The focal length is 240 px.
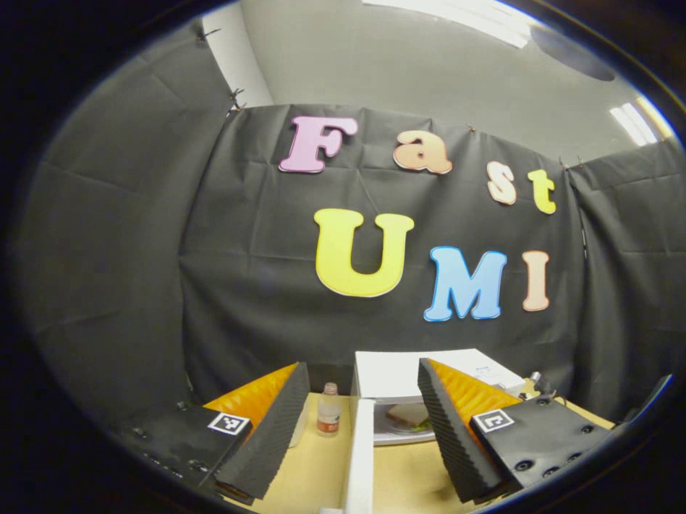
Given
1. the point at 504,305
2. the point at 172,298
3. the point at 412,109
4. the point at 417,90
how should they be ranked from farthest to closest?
the point at 412,109, the point at 417,90, the point at 504,305, the point at 172,298

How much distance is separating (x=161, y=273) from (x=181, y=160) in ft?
1.547

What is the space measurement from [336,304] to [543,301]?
37.96 inches

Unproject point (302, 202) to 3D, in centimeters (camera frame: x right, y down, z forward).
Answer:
(-15.0, -22.6, 81.0)

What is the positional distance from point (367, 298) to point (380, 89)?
2.278 metres

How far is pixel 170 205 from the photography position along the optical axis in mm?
631

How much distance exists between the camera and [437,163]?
843 millimetres

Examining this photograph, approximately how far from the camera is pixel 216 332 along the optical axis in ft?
2.333

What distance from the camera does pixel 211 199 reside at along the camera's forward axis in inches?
30.28

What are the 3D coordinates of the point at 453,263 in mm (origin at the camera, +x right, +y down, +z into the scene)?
(412, 27, 797)

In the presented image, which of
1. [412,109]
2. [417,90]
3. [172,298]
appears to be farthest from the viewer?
[412,109]

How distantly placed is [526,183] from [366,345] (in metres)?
1.169

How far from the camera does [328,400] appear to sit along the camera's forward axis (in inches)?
19.19

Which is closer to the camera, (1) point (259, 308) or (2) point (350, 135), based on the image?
(1) point (259, 308)

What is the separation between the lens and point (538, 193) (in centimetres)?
82.9

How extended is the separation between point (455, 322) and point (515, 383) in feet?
1.335

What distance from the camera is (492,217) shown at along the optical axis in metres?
0.817

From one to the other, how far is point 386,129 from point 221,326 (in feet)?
3.702

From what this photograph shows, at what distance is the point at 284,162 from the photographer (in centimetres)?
83.4

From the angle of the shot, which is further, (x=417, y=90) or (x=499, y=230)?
(x=417, y=90)

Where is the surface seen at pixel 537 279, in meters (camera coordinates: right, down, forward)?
(0.890, 0.114, 0.784)

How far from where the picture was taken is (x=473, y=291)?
78.4cm
